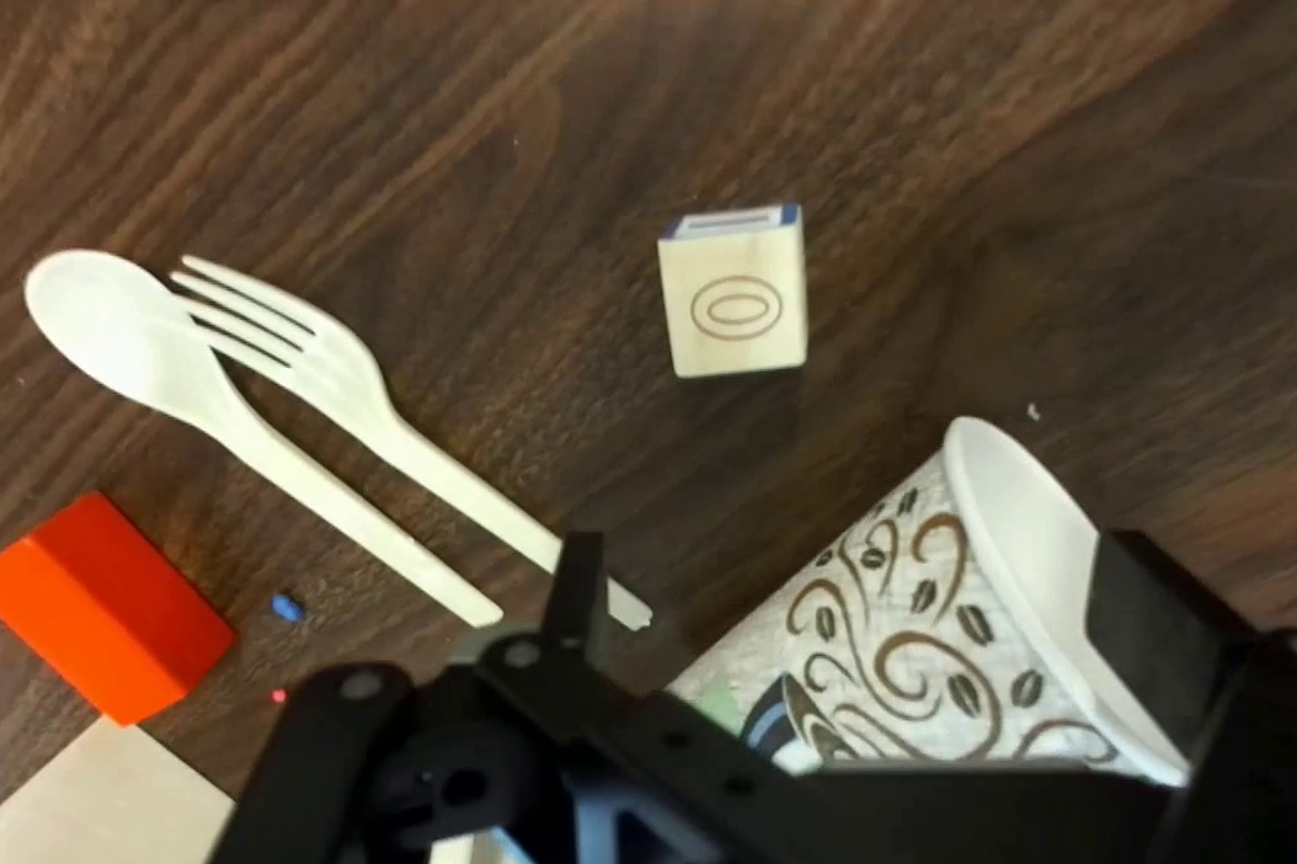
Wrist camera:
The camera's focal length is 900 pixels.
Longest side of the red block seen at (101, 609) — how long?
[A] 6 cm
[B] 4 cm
A
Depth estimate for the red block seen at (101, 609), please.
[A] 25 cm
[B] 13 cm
A
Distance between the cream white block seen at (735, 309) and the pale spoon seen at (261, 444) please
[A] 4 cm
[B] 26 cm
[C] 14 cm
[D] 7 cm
C
